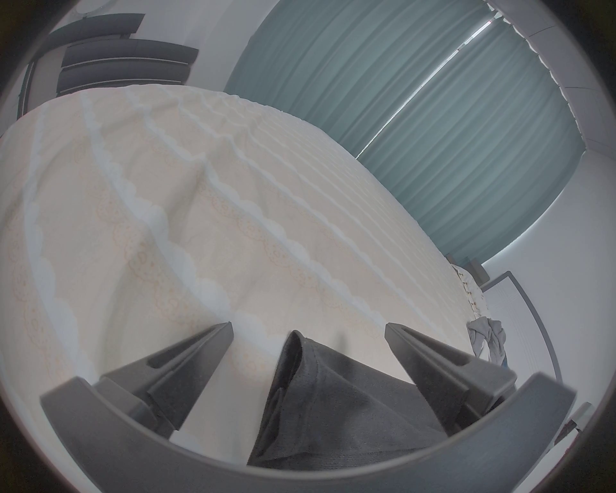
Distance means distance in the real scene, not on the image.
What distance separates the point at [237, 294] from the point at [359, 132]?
~149.6 centimetres
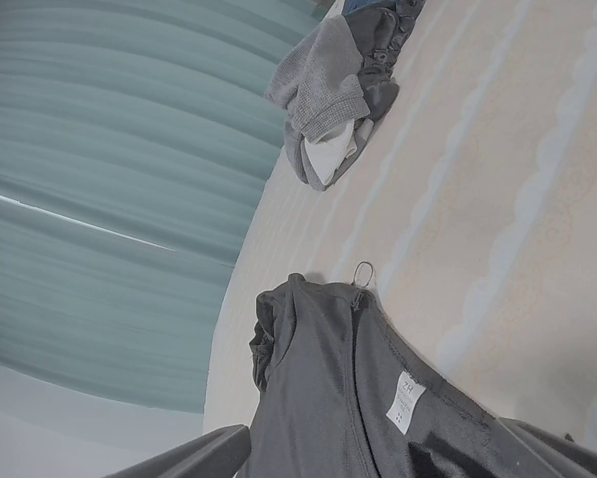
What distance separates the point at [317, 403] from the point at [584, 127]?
~26.5 centimetres
